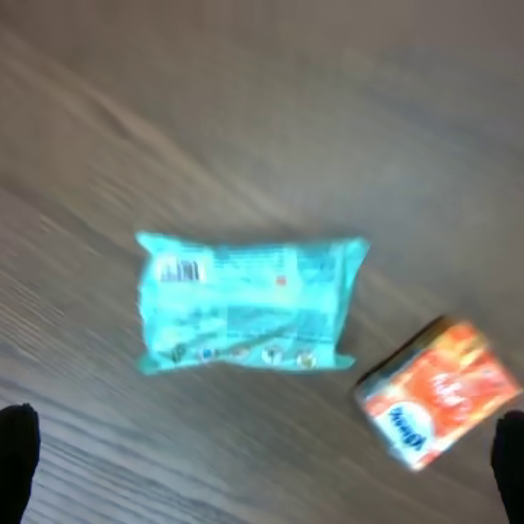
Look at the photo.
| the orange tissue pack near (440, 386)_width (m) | 0.077 |
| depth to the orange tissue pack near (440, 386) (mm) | 262 |
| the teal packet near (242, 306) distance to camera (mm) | 267 |
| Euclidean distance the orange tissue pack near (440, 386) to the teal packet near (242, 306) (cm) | 11.9 |
